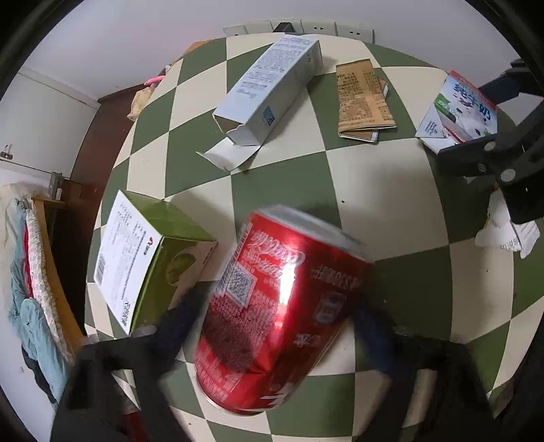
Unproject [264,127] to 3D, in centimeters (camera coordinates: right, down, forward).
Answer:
(-0.5, -6.4, 13.3)

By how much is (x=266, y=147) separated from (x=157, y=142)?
0.130 meters

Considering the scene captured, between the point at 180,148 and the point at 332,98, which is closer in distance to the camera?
the point at 332,98

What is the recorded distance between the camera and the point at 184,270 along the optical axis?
131 mm

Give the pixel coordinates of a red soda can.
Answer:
(279, 313)

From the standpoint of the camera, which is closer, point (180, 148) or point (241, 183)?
point (241, 183)

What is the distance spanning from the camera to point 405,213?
10.6 centimetres

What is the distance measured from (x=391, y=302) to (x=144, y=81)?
60.05 inches

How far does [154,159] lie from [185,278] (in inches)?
5.09

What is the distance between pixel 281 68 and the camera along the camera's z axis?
0.115 meters

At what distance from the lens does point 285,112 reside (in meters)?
0.141

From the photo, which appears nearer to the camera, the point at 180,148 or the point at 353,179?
the point at 353,179

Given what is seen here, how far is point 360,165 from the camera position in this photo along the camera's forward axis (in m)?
0.118

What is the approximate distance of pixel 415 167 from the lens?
10.7 centimetres

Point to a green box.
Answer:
(149, 258)

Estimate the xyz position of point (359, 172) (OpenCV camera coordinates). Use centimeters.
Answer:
(5.3, -3.0, 11.8)

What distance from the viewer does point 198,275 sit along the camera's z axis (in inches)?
5.81

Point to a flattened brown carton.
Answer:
(364,98)

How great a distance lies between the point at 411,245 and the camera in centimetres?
10.3

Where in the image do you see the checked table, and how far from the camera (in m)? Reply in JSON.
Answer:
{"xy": [289, 190], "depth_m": 0.132}

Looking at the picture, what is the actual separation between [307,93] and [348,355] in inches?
7.37
